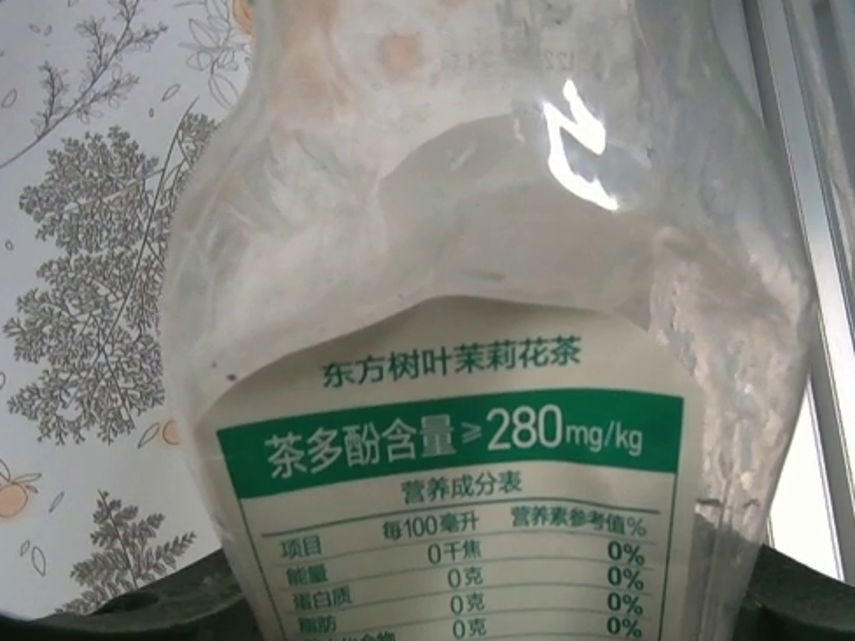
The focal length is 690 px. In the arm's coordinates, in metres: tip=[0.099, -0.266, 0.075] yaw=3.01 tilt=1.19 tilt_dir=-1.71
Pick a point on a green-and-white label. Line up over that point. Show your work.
Green-and-white label: at (465, 540)
Where the gripper would land: (502, 475)
Offset right in the picture ~ -0.005 m
Offset up in the picture ~ -0.022 m
Picture right, in the arm's axes = (cos(yaw), sin(yaw)) = (cos(3.01), sin(3.01)) = (-0.991, 0.131)
Picture up, in the arm's axes = (-sin(yaw), cos(yaw)) = (-0.131, -0.991)
Move = offset right * picture right + offset up * picture up = -0.005 * (-0.991, 0.131) + (-0.022) * (-0.131, -0.991) = (0.008, 0.021) m
Target = tip + move = (0.099, -0.266) + (0.008, 0.021) = (0.107, -0.245) m
Length of the move = sqrt(0.008**2 + 0.021**2) = 0.022 m
Lined up before moving (within 0.02 m)? 0.022 >= 0.02, so no
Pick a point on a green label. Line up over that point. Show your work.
Green label: at (532, 435)
Where the gripper would land: (502, 475)
Offset right in the picture ~ 0.002 m
Offset up in the picture ~ -0.013 m (as if seen from straight overhead; perspective puts the point's pixel above the landing spot)
Picture right, in the arm's axes = (cos(yaw), sin(yaw)) = (cos(3.01), sin(3.01)) = (-0.991, 0.131)
Picture up, in the arm's axes = (-sin(yaw), cos(yaw)) = (-0.131, -0.991)
Move = offset right * picture right + offset up * picture up = 0.002 * (-0.991, 0.131) + (-0.013) * (-0.131, -0.991) = (0.000, 0.013) m
Target = tip + move = (0.099, -0.266) + (0.000, 0.013) = (0.099, -0.253) m
Length of the move = sqrt(0.000**2 + 0.013**2) = 0.013 m
Lined up before moving (within 0.02 m)? 0.013 < 0.02, so yes
